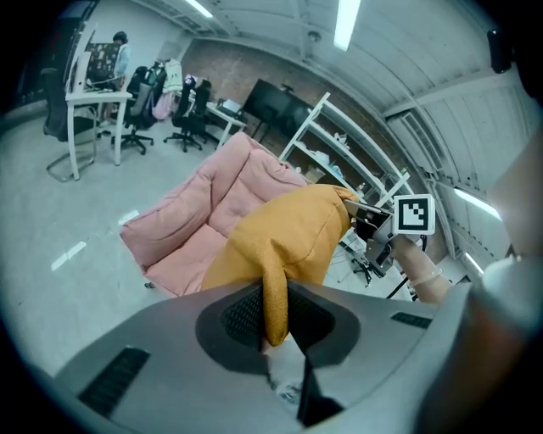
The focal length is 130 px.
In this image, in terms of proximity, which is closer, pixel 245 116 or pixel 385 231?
pixel 385 231

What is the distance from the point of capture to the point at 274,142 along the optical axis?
2584mm

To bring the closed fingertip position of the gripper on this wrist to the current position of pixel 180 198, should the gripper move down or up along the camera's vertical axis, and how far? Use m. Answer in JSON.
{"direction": "up", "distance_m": 0.115}

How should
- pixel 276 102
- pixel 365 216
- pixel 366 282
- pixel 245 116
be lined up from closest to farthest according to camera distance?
pixel 365 216
pixel 276 102
pixel 366 282
pixel 245 116

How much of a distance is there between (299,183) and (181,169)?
1.61 meters

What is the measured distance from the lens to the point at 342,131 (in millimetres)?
2150

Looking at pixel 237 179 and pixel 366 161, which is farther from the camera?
pixel 366 161

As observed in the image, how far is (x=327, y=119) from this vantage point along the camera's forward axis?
210.8cm

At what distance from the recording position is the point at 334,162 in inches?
97.00

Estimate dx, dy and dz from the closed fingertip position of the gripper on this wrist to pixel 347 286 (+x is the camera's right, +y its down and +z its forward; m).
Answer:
(1.139, 1.056, 1.580)

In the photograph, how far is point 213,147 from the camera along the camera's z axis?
2489 millimetres

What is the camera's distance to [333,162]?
2.47 meters

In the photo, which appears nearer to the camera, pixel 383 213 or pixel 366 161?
pixel 383 213

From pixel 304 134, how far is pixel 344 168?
1.11 metres

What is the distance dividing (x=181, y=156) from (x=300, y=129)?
1.93 m

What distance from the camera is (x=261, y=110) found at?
2.01m

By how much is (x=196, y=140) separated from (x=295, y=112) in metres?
2.05

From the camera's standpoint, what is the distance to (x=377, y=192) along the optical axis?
246.8cm

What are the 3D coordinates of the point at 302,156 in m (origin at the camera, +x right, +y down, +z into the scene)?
(0.615, -1.251, 2.568)

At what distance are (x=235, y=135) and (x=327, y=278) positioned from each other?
189.3 centimetres

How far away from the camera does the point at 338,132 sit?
7.125 feet

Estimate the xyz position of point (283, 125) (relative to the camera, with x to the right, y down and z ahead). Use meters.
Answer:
(0.187, -1.652, 2.073)

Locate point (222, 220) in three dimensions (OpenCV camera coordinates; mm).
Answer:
(-266, 31, 646)

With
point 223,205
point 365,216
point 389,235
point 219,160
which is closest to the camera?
point 389,235

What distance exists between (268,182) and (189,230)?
0.45 meters

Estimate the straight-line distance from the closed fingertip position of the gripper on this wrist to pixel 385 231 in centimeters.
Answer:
20.2

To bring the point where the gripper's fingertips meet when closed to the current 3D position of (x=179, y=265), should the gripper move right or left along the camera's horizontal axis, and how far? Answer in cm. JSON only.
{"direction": "left", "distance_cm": 36.2}
